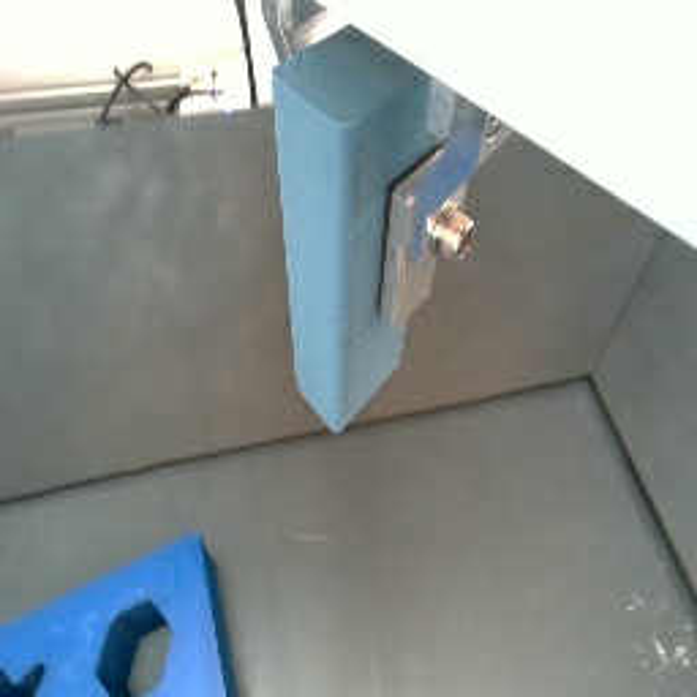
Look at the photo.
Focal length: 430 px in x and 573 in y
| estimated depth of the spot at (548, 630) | 313 mm. |
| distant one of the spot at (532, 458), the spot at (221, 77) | The spot at (221, 77). |
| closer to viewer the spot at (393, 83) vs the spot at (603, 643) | The spot at (393, 83). |
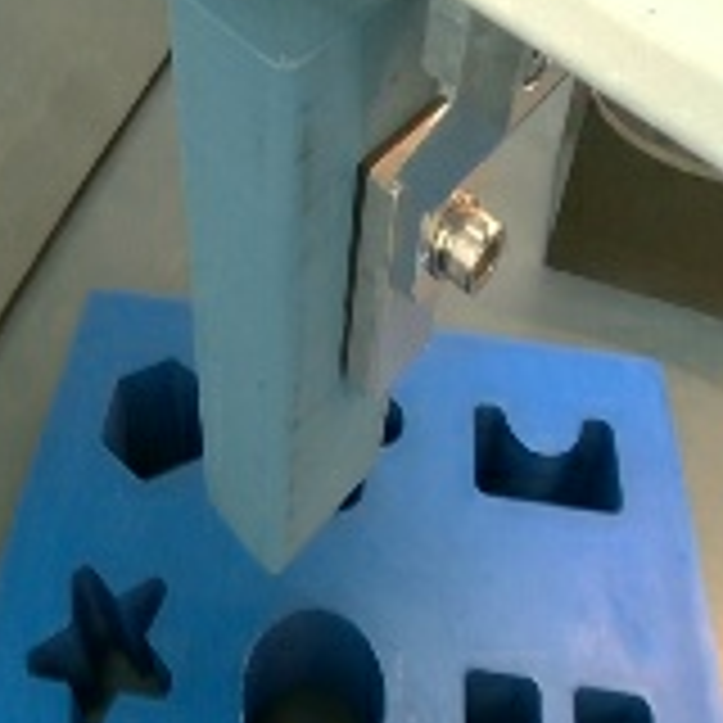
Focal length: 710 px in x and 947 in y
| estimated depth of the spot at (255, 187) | 117 mm. |
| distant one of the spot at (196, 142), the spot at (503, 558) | The spot at (503, 558). |
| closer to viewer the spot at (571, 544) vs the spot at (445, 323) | The spot at (571, 544). |
